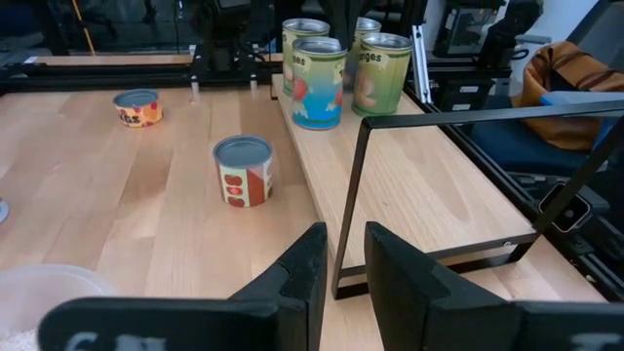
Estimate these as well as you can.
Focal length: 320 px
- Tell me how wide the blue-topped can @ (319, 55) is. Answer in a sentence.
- I'd say 5.9 centimetres.
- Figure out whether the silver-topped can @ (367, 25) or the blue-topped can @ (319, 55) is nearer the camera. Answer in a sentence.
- That would be the blue-topped can.
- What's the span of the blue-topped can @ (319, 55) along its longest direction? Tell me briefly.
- Approximately 11.2 centimetres.
